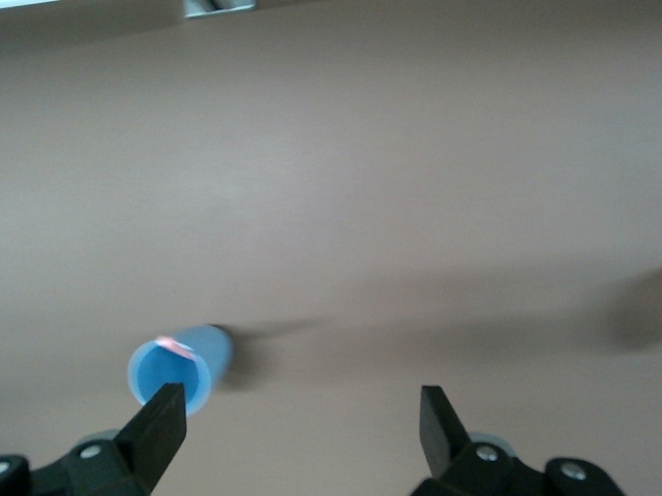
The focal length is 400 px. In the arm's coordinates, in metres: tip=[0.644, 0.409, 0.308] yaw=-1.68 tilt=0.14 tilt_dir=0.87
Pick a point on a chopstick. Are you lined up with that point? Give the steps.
Chopstick: pixel (177, 346)
Spot straight below the gripper: (353, 289)
Offset right in the image ≈ -0.166 m
Offset up in the image ≈ -0.042 m
Image right, in the arm's axes = (cos(yaw), sin(yaw)) = (cos(-1.68), sin(-1.68)) = (-0.109, -0.994)
Image up, in the arm's axes = (-sin(yaw), cos(yaw)) = (0.994, -0.109)
Move = offset right × image right + offset up × image up = -0.166 × (-0.109, -0.994) + (-0.042) × (0.994, -0.109) = (-0.024, 0.170) m
New position = tip + move = (0.644, 0.409) + (-0.024, 0.170) = (0.620, 0.579) m
Length of the move = √((-0.024)² + 0.170²) = 0.172 m
Lined up (within 0.02 m)? 0.172 ≥ 0.02, so no
